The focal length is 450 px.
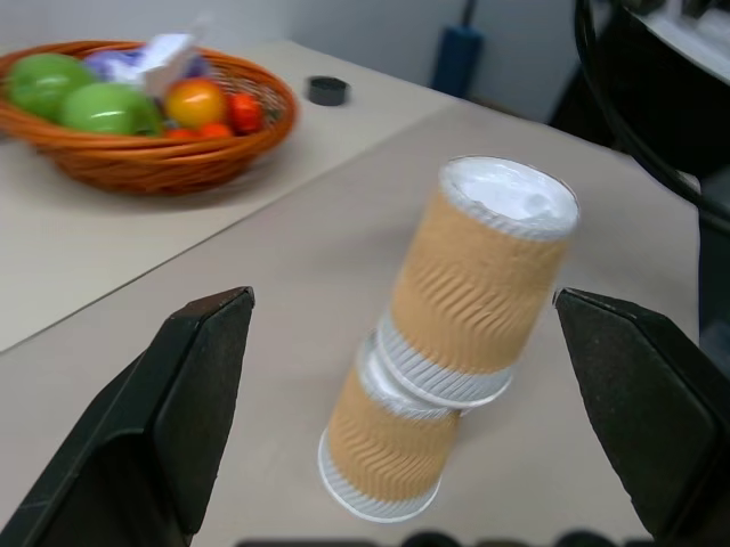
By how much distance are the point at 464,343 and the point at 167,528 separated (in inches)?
4.89

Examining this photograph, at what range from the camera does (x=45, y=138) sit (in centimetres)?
32.4

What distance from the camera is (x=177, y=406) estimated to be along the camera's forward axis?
64 millimetres

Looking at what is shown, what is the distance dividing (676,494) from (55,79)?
1.573 ft

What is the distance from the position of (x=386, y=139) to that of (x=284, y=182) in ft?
0.602

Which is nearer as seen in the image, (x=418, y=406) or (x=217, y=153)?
(x=418, y=406)

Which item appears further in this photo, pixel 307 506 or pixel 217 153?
pixel 217 153

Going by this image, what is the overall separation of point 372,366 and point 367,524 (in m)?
0.082

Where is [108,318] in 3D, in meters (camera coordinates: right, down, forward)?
(-0.169, 0.028, 0.293)

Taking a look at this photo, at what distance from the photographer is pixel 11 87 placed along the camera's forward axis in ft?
1.216

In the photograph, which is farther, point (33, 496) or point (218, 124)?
point (218, 124)

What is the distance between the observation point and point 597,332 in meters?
0.087

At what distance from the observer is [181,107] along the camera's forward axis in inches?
16.58

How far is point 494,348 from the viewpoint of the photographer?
0.564 feet

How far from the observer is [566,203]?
0.162 metres

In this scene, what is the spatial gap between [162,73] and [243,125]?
0.087 m

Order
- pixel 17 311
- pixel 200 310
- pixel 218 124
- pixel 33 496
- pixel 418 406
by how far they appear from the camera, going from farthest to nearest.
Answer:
pixel 218 124
pixel 17 311
pixel 418 406
pixel 200 310
pixel 33 496

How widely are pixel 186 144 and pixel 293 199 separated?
11.5 cm

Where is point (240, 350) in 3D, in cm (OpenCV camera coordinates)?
(-2.6, 1.5, 9.3)

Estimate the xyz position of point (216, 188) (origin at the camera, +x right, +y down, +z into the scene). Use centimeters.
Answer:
(-14.3, -8.3, 42.8)

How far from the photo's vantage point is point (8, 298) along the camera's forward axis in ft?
0.959

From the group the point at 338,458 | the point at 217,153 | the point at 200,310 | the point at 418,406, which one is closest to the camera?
the point at 200,310

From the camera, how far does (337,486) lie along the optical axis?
22.5 cm
